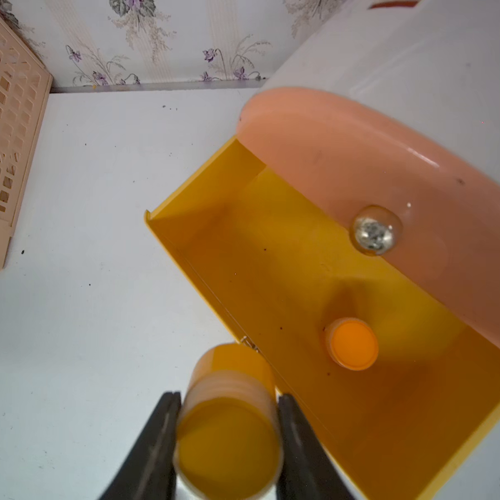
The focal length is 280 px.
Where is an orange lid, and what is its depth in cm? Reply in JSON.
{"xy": [351, 344], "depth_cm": 19.8}
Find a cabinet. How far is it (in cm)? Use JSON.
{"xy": [468, 65], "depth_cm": 10.3}
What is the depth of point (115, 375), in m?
0.354
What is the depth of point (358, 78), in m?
0.114
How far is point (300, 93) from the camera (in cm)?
12.9
